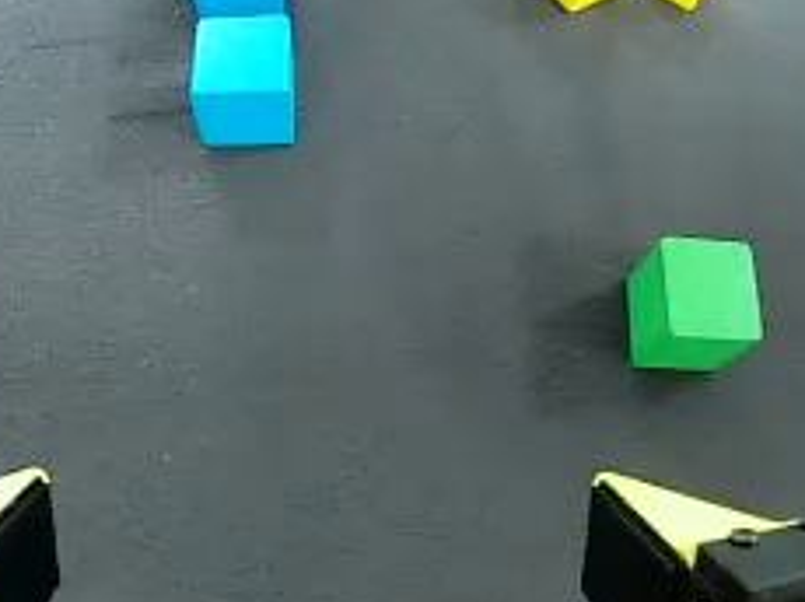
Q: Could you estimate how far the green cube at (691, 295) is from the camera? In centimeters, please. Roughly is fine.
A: 18 cm
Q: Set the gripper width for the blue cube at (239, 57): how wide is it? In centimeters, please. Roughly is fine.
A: 3 cm
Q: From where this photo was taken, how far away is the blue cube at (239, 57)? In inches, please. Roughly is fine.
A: 9 in
